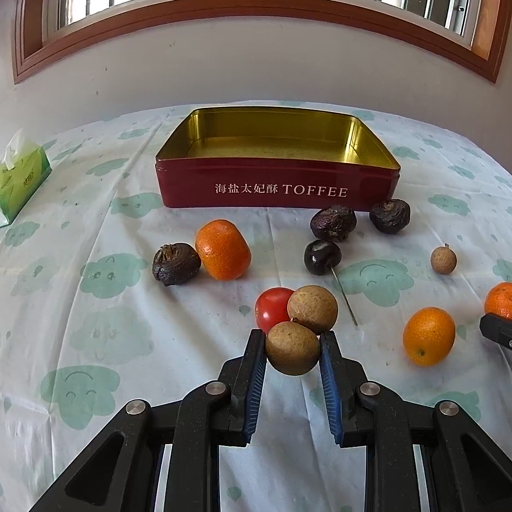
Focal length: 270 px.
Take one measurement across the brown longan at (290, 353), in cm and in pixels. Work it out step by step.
Actual size ≈ 2.3 cm
Edges: (286, 374), (298, 323)
Apparent size = sqrt((298 - 286)^2 + (374 - 323)^2) = 52 px
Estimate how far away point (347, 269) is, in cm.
20.6
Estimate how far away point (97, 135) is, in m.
0.371
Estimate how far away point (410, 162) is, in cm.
36.6
